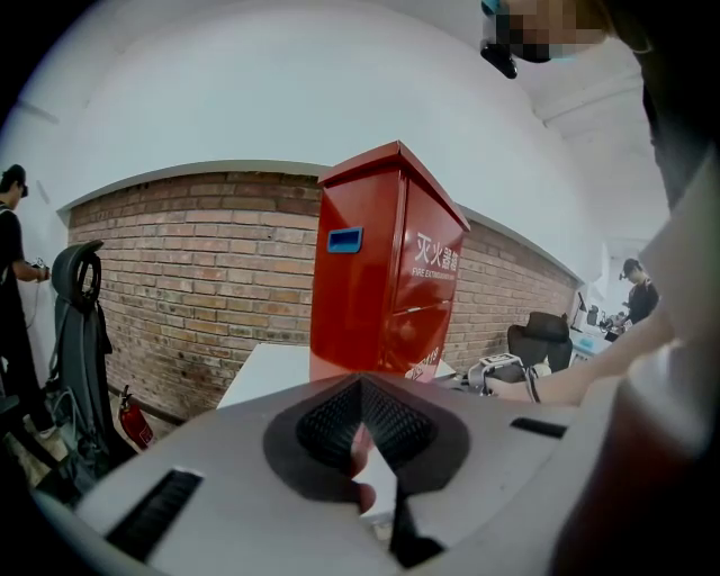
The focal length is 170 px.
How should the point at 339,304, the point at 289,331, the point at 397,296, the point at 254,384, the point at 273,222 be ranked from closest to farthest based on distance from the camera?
the point at 397,296 < the point at 339,304 < the point at 254,384 < the point at 273,222 < the point at 289,331

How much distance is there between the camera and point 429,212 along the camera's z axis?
0.250m

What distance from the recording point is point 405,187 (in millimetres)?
197

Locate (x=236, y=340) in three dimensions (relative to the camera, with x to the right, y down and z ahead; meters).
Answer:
(-0.523, 0.224, 0.632)

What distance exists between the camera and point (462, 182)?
581 mm

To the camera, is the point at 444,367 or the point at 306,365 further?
the point at 444,367

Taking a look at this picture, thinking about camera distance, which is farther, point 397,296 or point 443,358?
point 443,358

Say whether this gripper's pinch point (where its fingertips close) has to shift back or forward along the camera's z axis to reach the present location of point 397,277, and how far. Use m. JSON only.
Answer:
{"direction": "forward", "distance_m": 0.106}

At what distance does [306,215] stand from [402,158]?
1.736 feet

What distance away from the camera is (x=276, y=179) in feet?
1.854

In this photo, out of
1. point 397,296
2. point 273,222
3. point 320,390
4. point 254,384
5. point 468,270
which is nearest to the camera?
point 320,390

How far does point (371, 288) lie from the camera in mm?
222

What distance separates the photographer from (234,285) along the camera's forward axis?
59.9cm

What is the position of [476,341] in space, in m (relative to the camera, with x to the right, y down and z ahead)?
(0.763, 0.338, 0.937)

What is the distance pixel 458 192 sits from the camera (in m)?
0.585

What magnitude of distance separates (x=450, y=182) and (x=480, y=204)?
19.0 cm

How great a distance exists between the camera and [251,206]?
0.565 meters

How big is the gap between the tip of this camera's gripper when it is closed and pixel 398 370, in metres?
0.189

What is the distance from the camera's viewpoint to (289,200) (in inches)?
23.39

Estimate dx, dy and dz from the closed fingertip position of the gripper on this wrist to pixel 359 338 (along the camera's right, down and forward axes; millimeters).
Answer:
(-5, 18, 130)

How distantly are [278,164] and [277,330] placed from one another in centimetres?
62.8

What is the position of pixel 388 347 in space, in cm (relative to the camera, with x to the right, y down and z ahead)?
(4.4, 8.2, 22.9)

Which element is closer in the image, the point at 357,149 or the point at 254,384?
the point at 254,384

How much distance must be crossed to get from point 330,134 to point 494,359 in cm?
77.6

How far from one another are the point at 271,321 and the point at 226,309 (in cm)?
20.2

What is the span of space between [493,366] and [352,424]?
289 millimetres

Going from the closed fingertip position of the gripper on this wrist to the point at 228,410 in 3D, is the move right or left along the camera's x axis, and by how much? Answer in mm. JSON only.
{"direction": "left", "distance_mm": 66}
